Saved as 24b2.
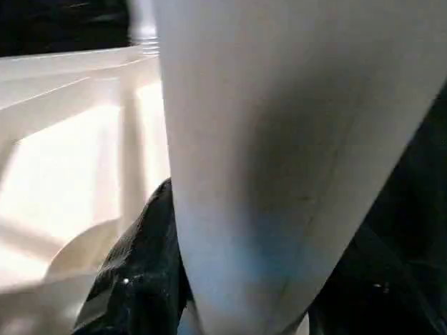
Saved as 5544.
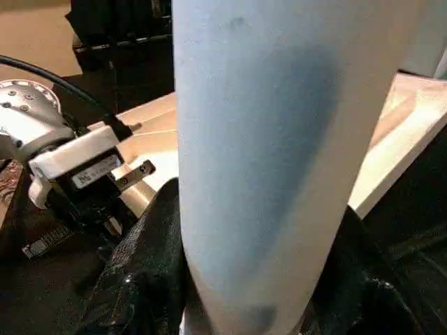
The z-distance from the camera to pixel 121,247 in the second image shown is 0.065 meters.
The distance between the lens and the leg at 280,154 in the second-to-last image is 0.045 meters.
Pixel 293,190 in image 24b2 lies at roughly 0.048 meters from the camera.
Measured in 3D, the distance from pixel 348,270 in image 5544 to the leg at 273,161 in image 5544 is 0.036 meters.
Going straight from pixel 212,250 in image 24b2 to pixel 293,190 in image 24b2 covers 0.025 meters.
